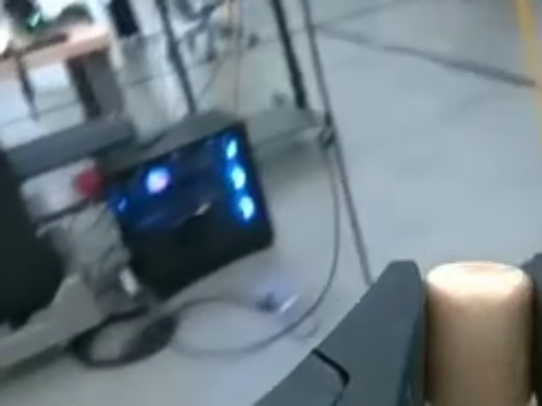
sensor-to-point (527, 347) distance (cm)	9
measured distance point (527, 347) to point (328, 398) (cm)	4
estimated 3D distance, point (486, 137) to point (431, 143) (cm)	24
